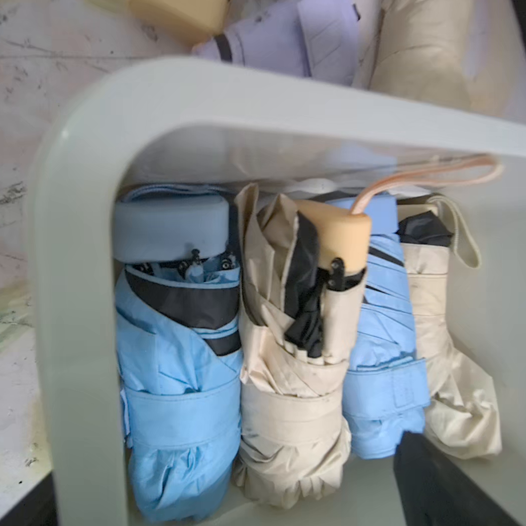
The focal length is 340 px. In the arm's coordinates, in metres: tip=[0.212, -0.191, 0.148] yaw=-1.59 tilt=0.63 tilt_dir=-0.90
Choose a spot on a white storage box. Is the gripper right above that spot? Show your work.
White storage box: at (178, 119)
Going straight down, the gripper lands at: (181, 371)
Gap right in the picture ≈ -0.025 m
Gap up in the picture ≈ 0.079 m
Picture right, in the arm's axes = (cos(yaw), sin(yaw)) = (cos(-1.59), sin(-1.59)) = (-0.019, -1.000)
Picture up, in the arm's axes = (-sin(yaw), cos(yaw)) = (1.000, -0.019)
Move = gap right × picture right + gap up × picture up = -0.025 × (-0.019, -1.000) + 0.079 × (1.000, -0.019) = (0.079, 0.023) m
Goal = tip + move = (0.212, -0.191) + (0.079, 0.023) = (0.291, -0.168) m
Distance to move = √(0.079² + 0.023²) = 0.082 m
Lined up (within 0.02 m)? 0.082 ≥ 0.02, so no
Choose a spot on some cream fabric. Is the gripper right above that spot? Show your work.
Cream fabric: at (296, 436)
Going straight down, the gripper lands at: (181, 371)
Gap right in the picture ≈ 0.056 m
Gap up in the picture ≈ -0.039 m
Picture right, in the arm's axes = (cos(yaw), sin(yaw)) = (cos(-1.59), sin(-1.59)) = (-0.019, -1.000)
Picture up, in the arm's axes = (-sin(yaw), cos(yaw)) = (1.000, -0.019)
Move = gap right × picture right + gap up × picture up = 0.056 × (-0.019, -1.000) + (-0.039) × (1.000, -0.019) = (-0.040, -0.055) m
Goal = tip + move = (0.212, -0.191) + (-0.040, -0.055) = (0.172, -0.246) m
Distance to move = √((-0.040)² + (-0.055)²) = 0.068 m
Lined up (within 0.02 m)? 0.068 ≥ 0.02, so no
